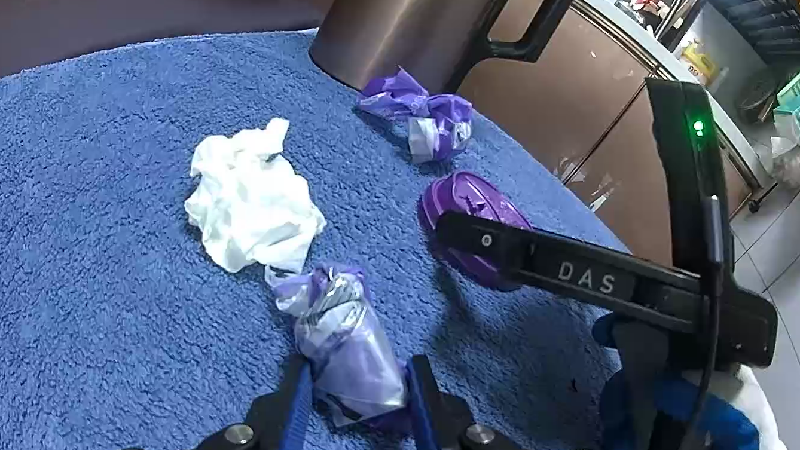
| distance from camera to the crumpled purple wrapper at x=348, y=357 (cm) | 11.0 |
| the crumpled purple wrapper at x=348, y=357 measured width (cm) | 2.6 |
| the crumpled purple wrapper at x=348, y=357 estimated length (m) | 0.051 |
